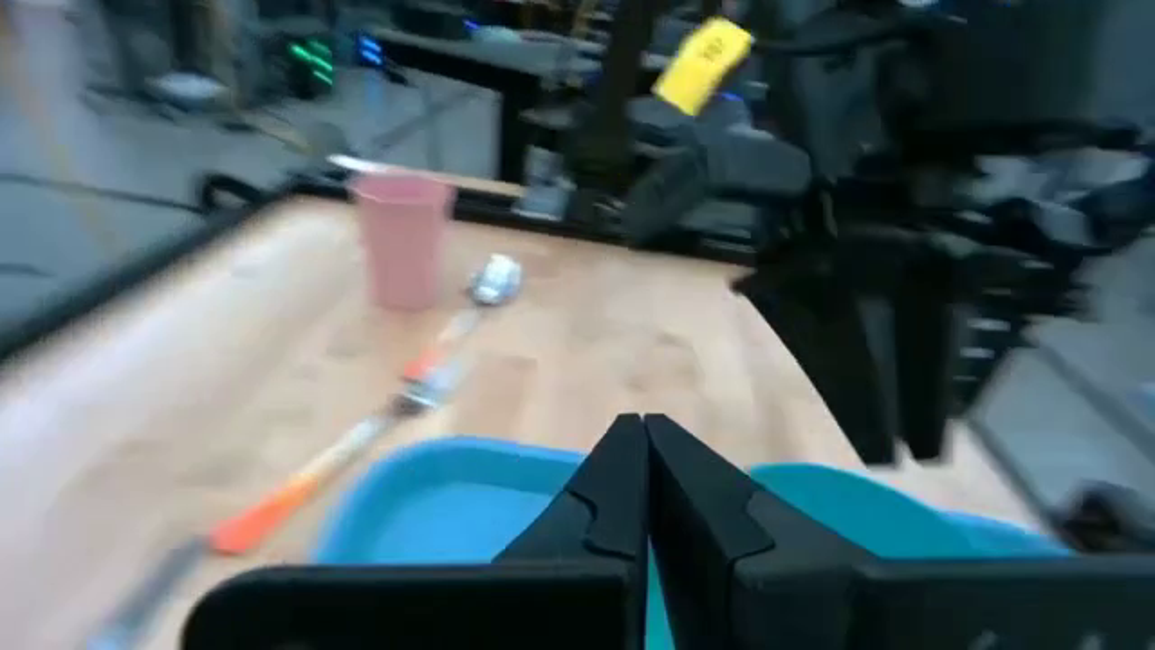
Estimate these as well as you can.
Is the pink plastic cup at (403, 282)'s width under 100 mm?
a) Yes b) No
a
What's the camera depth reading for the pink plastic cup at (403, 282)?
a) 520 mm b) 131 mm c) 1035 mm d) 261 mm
a
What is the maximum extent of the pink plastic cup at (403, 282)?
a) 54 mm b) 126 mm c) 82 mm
b
